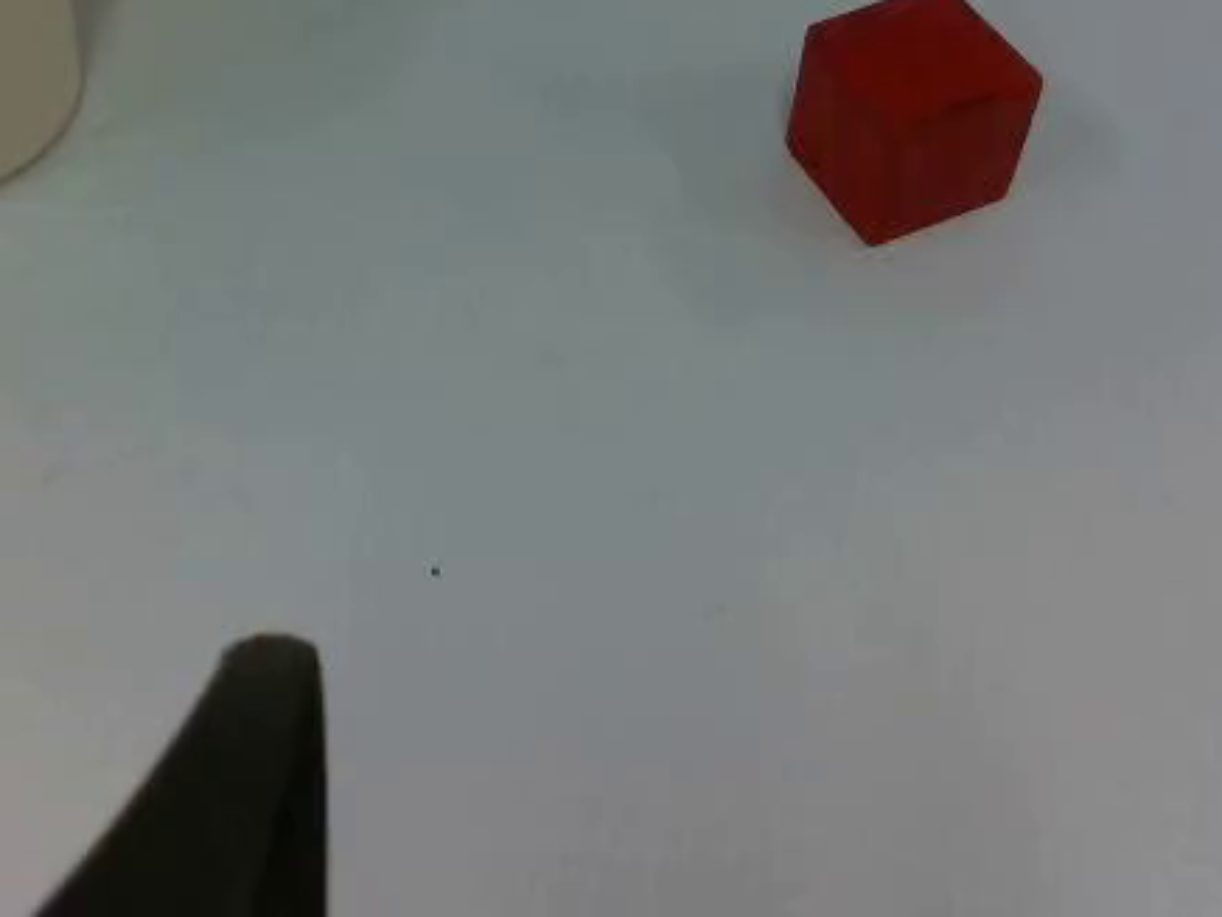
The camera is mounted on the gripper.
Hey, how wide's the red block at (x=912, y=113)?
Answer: 0.077 m.
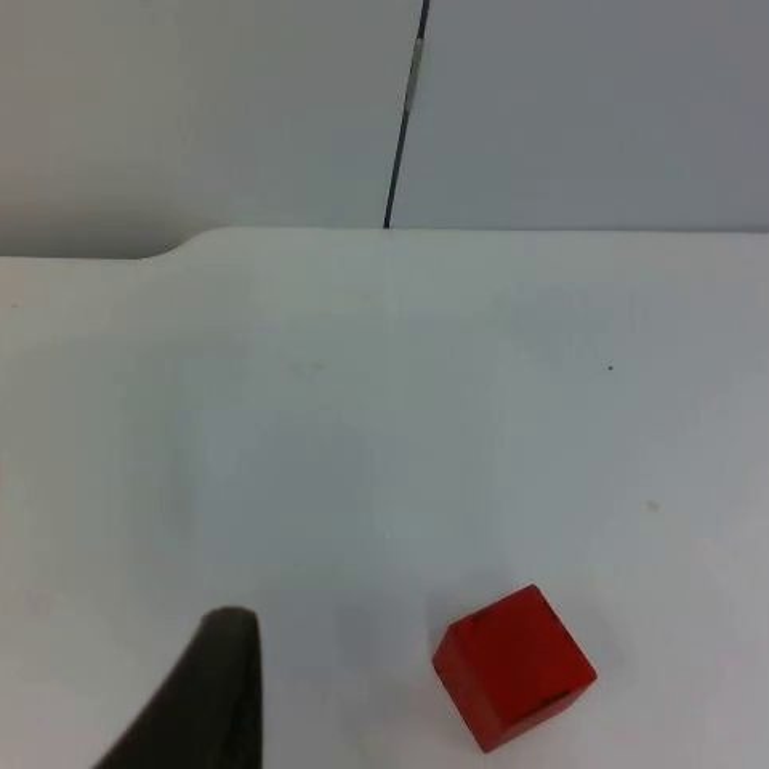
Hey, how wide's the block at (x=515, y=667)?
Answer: 0.066 m.
